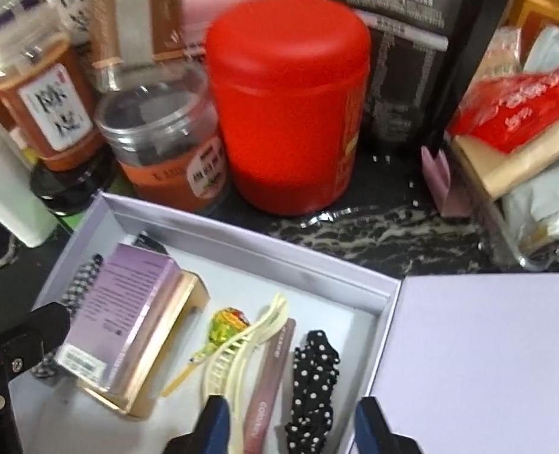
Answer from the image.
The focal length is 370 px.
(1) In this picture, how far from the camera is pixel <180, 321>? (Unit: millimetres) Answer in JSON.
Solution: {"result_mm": 220}
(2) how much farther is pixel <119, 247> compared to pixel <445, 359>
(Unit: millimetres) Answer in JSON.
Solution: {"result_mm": 78}
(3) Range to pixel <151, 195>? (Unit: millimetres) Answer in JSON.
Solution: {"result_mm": 264}
